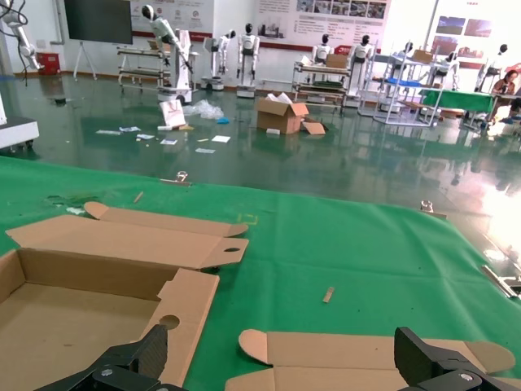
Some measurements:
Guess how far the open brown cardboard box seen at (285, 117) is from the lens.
Somewhere near 406.1 centimetres.
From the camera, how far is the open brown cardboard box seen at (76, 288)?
It's about 41.3 centimetres away.
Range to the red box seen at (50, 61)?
Estimated at 558.1 centimetres.
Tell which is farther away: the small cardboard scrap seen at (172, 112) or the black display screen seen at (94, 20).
The black display screen, it's more distant.
